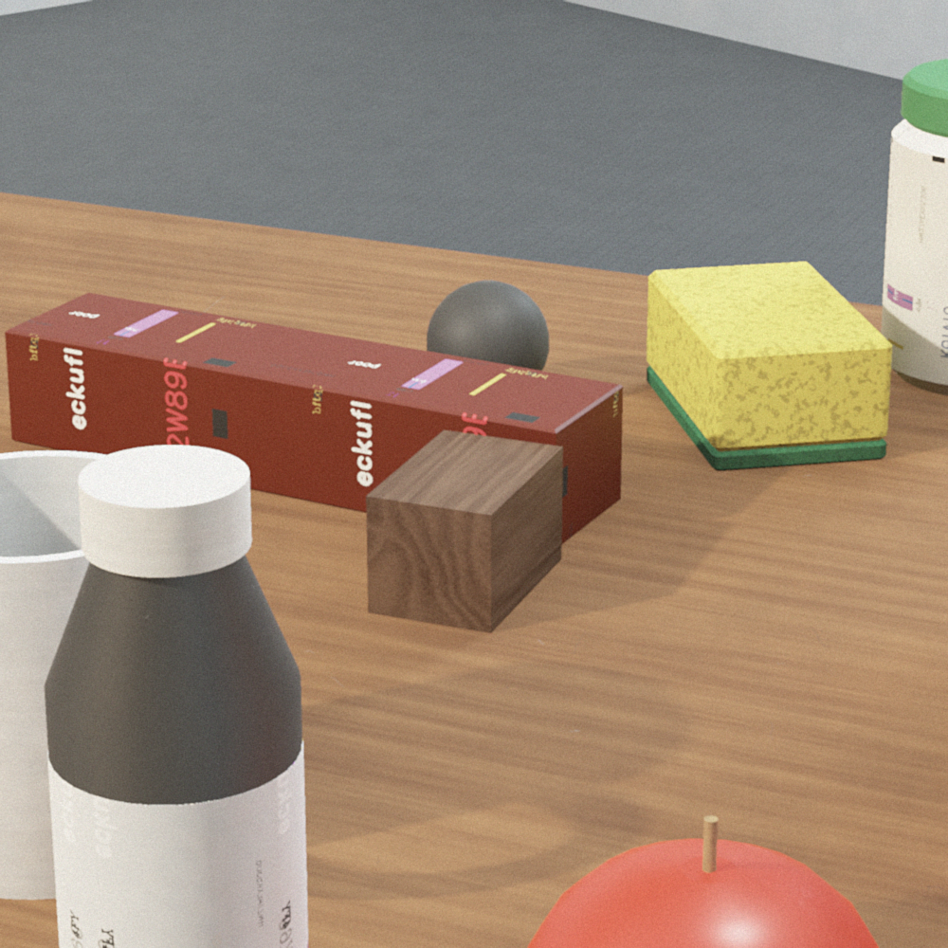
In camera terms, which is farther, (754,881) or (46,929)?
(46,929)

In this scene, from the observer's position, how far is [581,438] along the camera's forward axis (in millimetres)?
805

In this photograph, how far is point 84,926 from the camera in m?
0.51

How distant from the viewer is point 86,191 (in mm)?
3442

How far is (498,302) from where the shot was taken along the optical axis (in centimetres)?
89.6

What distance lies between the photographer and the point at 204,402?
33.21 inches

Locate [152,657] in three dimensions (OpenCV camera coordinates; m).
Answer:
(-0.056, 0.032, 0.492)

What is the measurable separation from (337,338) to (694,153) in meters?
2.79

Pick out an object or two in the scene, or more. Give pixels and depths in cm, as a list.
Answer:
- block [464,530]: 74.3 cm
- box [293,400]: 82.8 cm

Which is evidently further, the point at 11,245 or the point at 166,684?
the point at 11,245

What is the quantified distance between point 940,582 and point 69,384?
272mm

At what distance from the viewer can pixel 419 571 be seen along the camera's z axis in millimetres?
752

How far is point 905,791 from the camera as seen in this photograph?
66.8 centimetres

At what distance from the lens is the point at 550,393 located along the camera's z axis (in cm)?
81.7

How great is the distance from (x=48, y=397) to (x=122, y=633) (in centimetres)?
38.8

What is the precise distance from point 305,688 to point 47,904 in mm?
120

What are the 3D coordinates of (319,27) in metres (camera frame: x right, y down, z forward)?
(-0.234, -0.676, 4.293)

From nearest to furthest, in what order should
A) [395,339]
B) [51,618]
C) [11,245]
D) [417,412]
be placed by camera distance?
[51,618], [417,412], [395,339], [11,245]
